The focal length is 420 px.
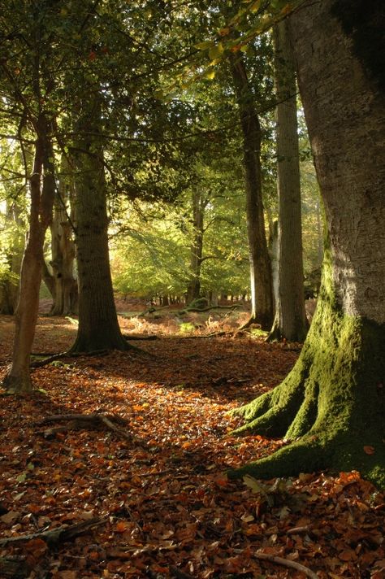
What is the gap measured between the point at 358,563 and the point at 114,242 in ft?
59.9

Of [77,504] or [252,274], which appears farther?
[252,274]

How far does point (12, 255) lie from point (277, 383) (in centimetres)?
1974

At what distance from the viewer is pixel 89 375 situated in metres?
7.55

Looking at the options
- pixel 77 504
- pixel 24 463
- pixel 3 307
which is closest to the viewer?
pixel 77 504

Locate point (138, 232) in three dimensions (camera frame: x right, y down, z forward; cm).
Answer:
(-202, -211, 1589)

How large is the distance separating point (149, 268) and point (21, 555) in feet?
56.1

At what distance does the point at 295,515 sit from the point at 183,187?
203 inches

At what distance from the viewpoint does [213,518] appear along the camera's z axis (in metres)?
2.93

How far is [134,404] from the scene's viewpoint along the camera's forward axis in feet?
19.1

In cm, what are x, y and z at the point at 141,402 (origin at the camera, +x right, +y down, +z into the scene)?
(-71, 157, 594)

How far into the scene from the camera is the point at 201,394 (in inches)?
247

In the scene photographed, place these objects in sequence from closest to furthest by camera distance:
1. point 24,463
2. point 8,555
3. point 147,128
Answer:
1. point 8,555
2. point 24,463
3. point 147,128

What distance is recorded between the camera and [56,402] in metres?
5.88

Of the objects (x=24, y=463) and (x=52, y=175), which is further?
(x=52, y=175)

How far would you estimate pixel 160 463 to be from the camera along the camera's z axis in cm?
386

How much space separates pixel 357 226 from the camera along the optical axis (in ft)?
11.5

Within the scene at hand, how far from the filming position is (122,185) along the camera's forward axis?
6891mm

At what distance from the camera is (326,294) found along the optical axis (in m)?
3.98

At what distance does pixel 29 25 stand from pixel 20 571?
4.72m

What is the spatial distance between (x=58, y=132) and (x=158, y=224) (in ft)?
41.0

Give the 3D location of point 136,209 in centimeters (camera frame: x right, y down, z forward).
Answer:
(-116, -165, 877)

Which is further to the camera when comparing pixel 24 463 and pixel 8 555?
pixel 24 463
